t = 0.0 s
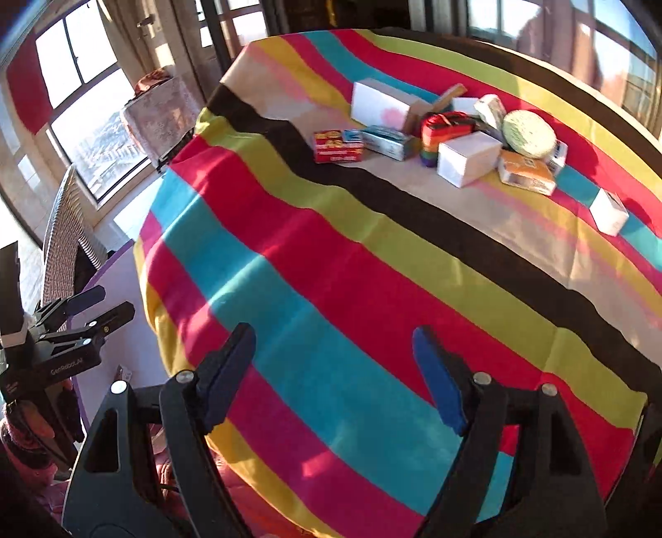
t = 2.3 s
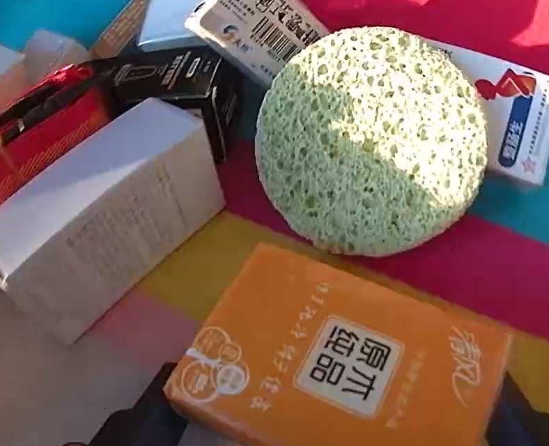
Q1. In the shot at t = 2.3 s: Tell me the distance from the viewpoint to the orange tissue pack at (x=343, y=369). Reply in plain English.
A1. Approximately 93 mm.

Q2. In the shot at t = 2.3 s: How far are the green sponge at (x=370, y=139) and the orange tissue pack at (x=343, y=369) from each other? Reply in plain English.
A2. Around 75 mm, point to point.

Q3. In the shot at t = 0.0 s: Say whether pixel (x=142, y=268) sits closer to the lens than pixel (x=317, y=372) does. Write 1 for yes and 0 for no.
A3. 0

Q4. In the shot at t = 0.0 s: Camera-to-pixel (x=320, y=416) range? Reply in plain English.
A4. It's roughly 142 mm from the lens.

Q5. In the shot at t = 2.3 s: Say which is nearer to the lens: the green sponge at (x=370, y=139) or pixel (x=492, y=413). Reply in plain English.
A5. Pixel (x=492, y=413), it seems.

